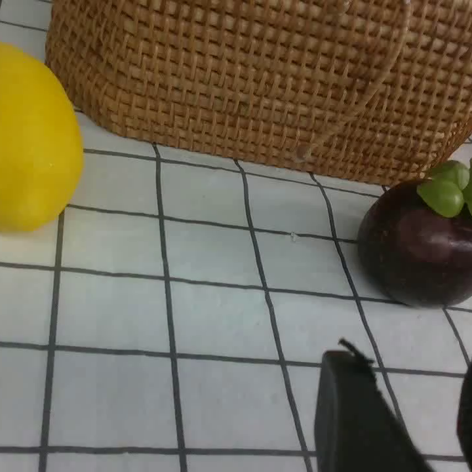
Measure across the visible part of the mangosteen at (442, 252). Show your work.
True span ≈ 6.2 cm
Opposite edges: (410, 181), (464, 299)
Span in the image = √((464 - 410)² + (299 - 181)²) = 130 px
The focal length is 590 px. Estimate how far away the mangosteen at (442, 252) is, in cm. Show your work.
Depth = focal length · true span / span in the image = 590 · 6.2 / 130 = 28.1 cm
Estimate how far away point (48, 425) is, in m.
0.209
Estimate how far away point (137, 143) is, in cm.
33.3
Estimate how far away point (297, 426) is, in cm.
23.7
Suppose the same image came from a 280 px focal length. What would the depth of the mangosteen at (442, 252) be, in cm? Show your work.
Depth = focal length · true span / span in the image = 280 · 6.2 / 130 = 13.4 cm
